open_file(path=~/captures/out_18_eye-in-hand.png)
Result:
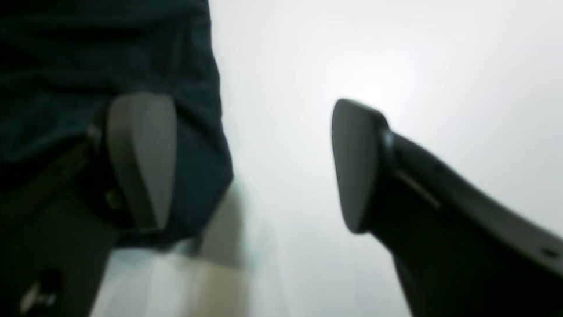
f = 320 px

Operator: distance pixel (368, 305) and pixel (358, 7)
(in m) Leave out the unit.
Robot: 0.168
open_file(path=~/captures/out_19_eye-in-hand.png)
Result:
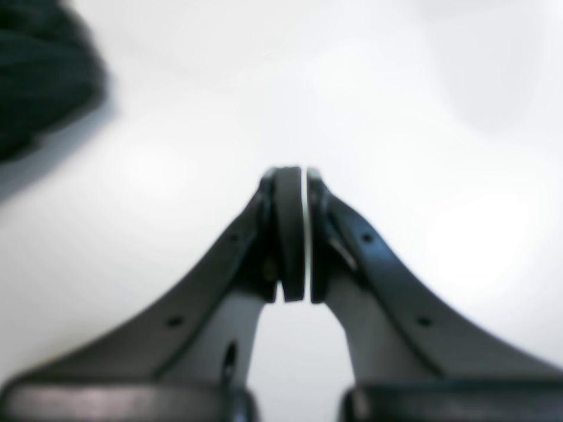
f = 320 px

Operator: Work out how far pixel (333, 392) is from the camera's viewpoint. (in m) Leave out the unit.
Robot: 0.176
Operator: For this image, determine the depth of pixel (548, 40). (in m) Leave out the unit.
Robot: 0.327
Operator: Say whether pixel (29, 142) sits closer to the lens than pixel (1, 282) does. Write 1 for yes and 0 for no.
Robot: 0
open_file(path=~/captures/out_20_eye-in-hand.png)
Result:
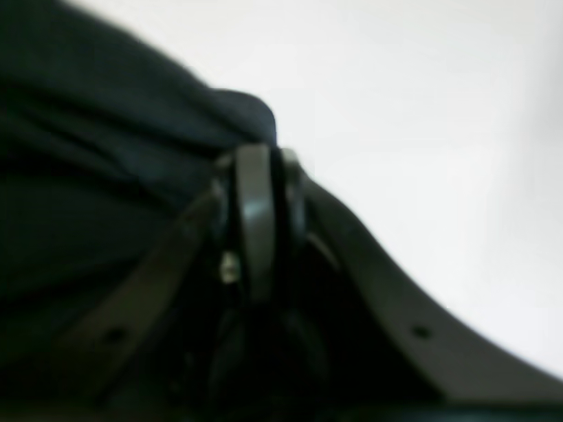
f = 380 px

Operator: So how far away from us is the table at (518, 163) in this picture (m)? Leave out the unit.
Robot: 0.151
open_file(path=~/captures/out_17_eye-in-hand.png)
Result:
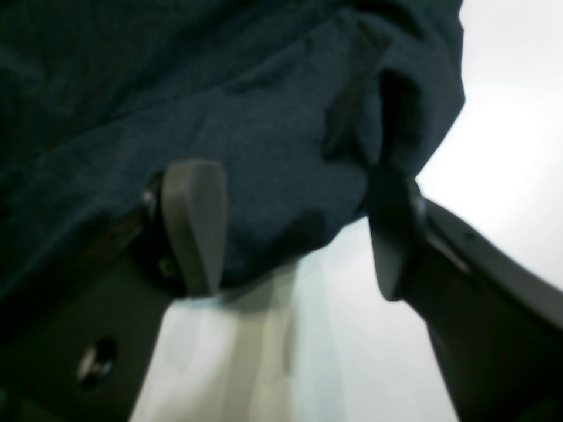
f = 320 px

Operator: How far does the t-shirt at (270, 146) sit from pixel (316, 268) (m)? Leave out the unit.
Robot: 0.058
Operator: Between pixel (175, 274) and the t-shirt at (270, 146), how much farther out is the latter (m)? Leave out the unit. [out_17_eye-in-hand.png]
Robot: 0.052
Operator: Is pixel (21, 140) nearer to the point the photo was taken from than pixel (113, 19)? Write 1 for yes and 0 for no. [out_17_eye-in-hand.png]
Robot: 1
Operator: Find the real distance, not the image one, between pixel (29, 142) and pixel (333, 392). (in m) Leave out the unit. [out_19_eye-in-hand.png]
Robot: 0.266
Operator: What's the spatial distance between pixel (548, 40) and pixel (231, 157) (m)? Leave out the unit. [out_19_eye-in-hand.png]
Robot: 0.368
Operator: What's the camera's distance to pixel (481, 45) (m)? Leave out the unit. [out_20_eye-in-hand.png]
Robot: 0.157
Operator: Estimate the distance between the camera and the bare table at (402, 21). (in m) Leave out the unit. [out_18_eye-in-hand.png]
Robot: 0.198
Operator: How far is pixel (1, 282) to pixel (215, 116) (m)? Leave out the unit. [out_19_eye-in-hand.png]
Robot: 0.174
